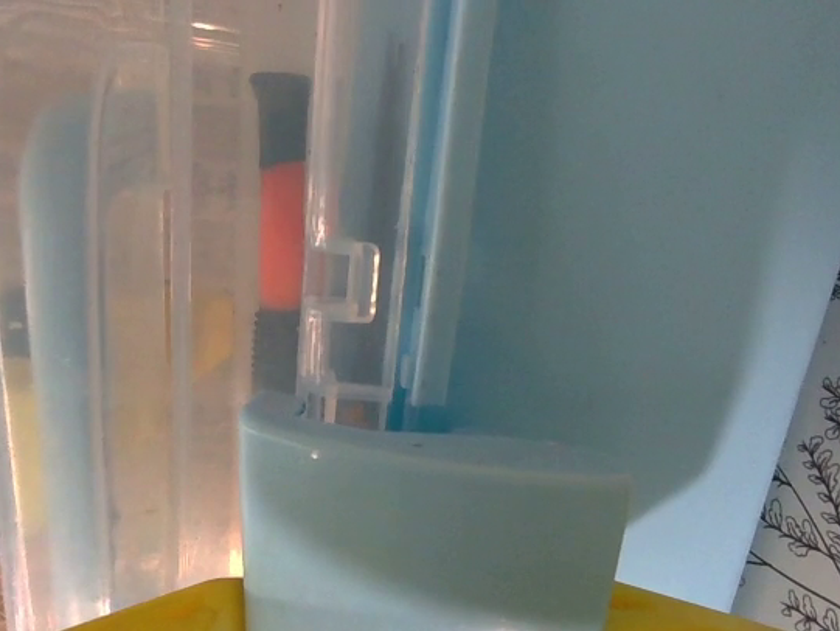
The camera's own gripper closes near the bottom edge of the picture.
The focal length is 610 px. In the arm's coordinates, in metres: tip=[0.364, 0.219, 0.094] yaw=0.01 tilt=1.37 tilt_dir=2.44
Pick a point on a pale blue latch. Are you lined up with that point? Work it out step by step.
Pale blue latch: pixel (427, 530)
Where the gripper would land if it went straight down: (811, 581)
Error right in the picture ≈ 0.025 m, ignoring height (the point only appears left of the landing spot because of the viewpoint)
Error up in the picture ≈ 0.011 m
Picture right, in the arm's axes = (cos(yaw), sin(yaw)) = (cos(0.01), sin(0.01)) = (1.000, 0.010)
Picture up, in the arm's axes = (-sin(yaw), cos(yaw)) = (-0.010, 1.000)
Move = error right * picture right + error up * picture up = 0.025 * (1.000, 0.010) + 0.011 * (-0.010, 1.000) = (0.025, 0.011) m
New position = tip + move = (0.364, 0.219) + (0.025, 0.011) = (0.389, 0.230) m
Length of the move = sqrt(0.025^2 + 0.011^2) = 0.027 m
Lined up (within 0.02 m)? 0.027 >= 0.02, so no
